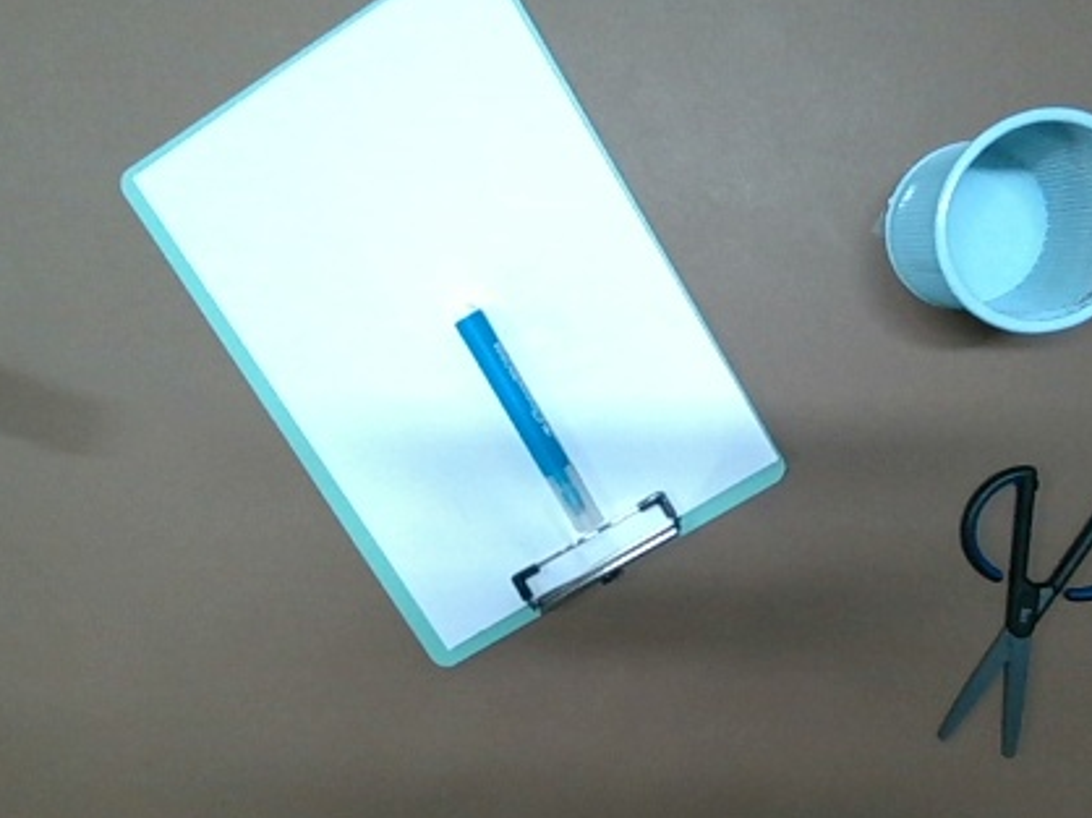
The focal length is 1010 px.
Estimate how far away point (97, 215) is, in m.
0.52
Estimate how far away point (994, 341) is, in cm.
52.0
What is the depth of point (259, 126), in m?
0.51
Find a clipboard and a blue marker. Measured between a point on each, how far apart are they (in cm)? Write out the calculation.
Clipboard: at (414, 179), depth ≈ 51.1 cm
Blue marker: at (479, 335), depth ≈ 51.2 cm
Difference in the image plane ≈ 8.6 cm
Depth difference = 51.2 - 51.1 = 0.1 cm
Straight-line distance = sqrt(difference in the image plane^2 + depth difference^2) = sqrt(8.6^2 + 0.1^2) = 8.6 cm
